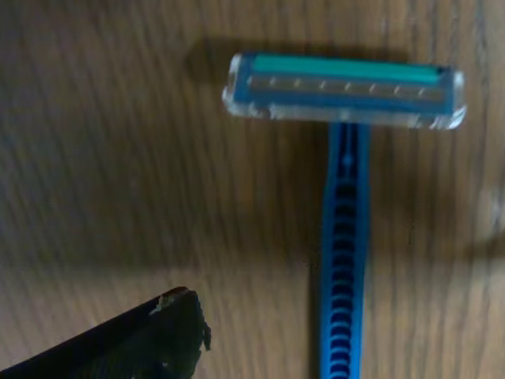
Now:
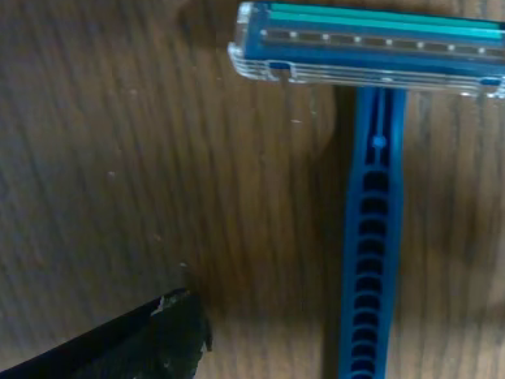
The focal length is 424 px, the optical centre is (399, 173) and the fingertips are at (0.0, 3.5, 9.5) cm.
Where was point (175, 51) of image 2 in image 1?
[183, 87]
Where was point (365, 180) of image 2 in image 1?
[337, 190]
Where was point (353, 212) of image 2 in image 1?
[328, 215]
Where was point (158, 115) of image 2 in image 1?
[170, 138]
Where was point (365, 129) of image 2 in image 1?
[336, 149]
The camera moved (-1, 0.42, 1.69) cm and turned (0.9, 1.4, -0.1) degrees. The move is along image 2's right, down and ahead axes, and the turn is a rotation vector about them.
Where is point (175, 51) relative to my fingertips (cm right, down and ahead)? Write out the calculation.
Same point in image 1: (183, 87)
Lens distortion: small
Without the rotation = (183, 87) rotated by (-0.9, -1.4, 0.1) degrees = (171, 92)
Shift in y = 92 - 51 = 41 px
Pixels from centre = 92 - 173 = -81 px
Depth = (focal length * move down - pixels from centre * move ahead) / shift = (424 * 0.42 - (-81) * 1.69) / 41 = (178.08 - (-136.89)) / 41 = 314.97 / 41 = 7.7 cm
Right of the camera = (x - centre x) * depth / focal length = (175 - 399) * 7.7 / 424 = -4.1 cm
Down from the camera = (y - centre y) * depth / focal length = (51 - 173) * 7.7 / 424 = -2.2 cm
From the fingertips = (right, down, depth) - fingertips = (-4.1, -2.2, 7.7) - (0.0, 3.5, 9.5) = (-4.1, -5.7, -1.8) cm
Would the fingertips close on that exact spot? no
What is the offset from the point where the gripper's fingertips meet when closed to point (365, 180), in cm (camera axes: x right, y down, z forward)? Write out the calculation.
Same point in image 1: (337, 190)
Lens distortion: small
Without the rotation = (337, 190) rotated by (-0.9, -1.4, 0.1) degrees = (326, 197)
Shift in x = 326 - 365 = -39 px
Pixels from centre = 326 - 399 = -73 px
Depth = (focal length * move right - pixels from centre * move ahead) / shift = (424 * (-1) - (-73) * 1.69) / (-39) = (-424 - (-123.37)) / (-39) = -300.63 / (-39) = 7.7 cm
Right of the camera = (x - centre x) * depth / focal length = (365 - 399) * 7.7 / 424 = -0.6 cm
Down from the camera = (y - centre y) * depth / focal length = (180 - 173) * 7.7 / 424 = 0.1 cm
From the fingertips = (right, down, depth) - fingertips = (-0.6, 0.1, 7.7) - (0.0, 3.5, 9.5) = (-0.6, -3.4, -1.8) cm
Would the fingertips close on that exact spot? no
